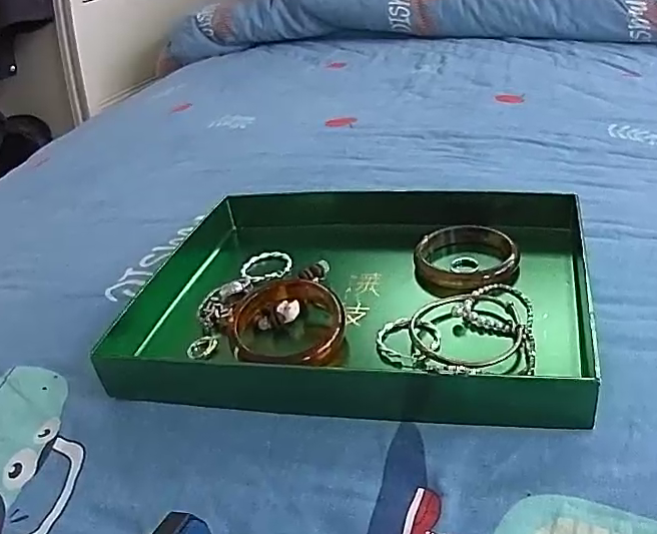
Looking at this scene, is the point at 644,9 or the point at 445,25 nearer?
the point at 644,9

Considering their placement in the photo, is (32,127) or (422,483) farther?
(32,127)

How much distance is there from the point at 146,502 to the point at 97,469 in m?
0.05

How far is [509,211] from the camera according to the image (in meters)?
0.47

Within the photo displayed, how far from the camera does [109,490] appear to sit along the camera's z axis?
32.3cm

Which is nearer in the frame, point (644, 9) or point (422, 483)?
point (422, 483)

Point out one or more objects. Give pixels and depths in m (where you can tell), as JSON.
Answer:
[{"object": "darker brown bangle", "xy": [468, 258]}, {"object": "amber bangle", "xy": [289, 324]}, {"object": "shallow green tray", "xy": [353, 399], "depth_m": 0.324}]

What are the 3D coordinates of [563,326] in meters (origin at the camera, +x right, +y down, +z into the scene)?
(0.147, 0.036, 0.366)

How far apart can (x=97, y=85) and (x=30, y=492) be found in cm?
156.9

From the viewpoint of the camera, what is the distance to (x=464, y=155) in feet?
2.20

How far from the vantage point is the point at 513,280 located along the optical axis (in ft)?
1.38

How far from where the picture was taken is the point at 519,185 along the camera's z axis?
0.57 metres

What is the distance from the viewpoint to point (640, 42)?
1.21 metres

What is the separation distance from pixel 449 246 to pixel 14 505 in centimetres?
35.9

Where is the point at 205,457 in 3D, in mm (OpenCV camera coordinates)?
(-71, 102, 327)

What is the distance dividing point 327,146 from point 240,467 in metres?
0.49

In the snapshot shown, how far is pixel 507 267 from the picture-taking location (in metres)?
0.41

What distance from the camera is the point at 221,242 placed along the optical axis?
53.4cm
